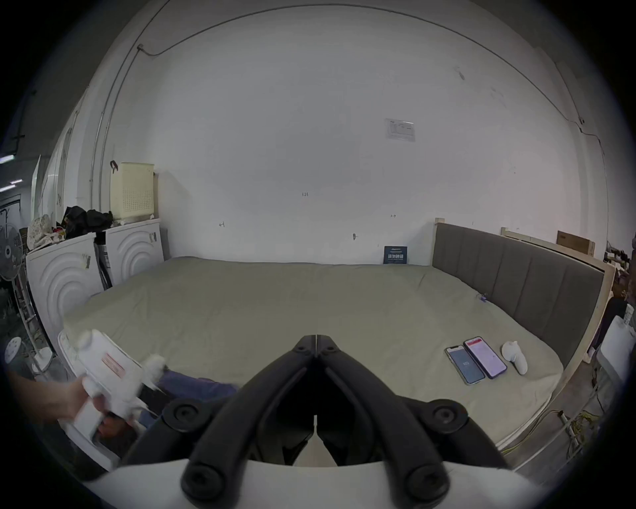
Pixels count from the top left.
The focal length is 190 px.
Looking through the camera, point x=312, y=149 is about 114.6 cm away.
Subtracting the depth of point x=224, y=368 from that of point x=357, y=191 gives 82.7 cm.
From where the picture was taken, point x=386, y=154 is about 112.8 cm away.
Point x=408, y=145 sits 109.7 cm from the camera.
The range from the camera to point x=306, y=94 is 103.2 cm.
